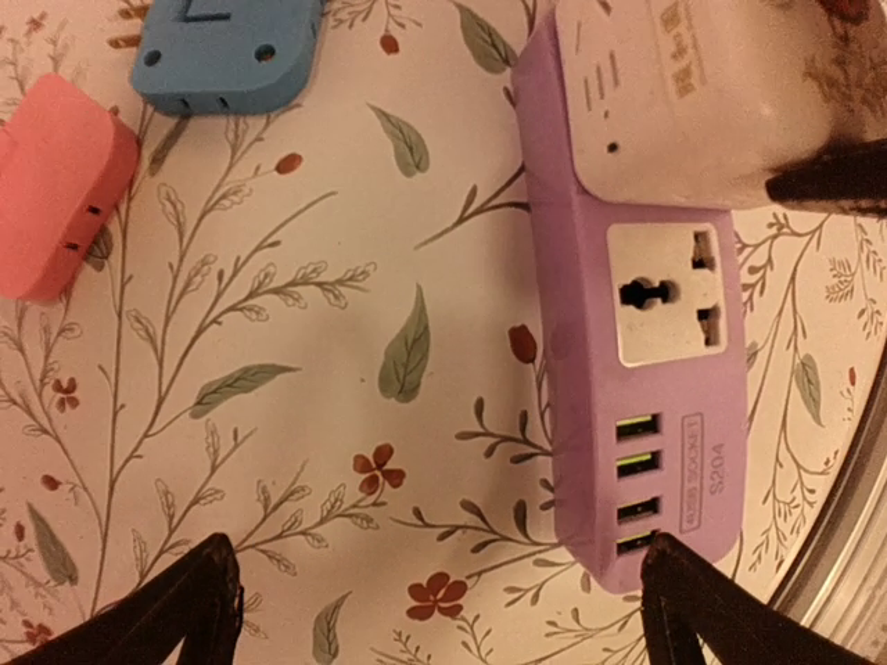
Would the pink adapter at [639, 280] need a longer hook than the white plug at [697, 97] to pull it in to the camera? Yes.
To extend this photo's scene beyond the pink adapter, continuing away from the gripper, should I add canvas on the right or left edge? Right.
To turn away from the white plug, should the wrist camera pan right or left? Left.
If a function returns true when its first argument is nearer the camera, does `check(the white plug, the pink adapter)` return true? Yes.
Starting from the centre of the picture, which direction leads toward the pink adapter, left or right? Right.
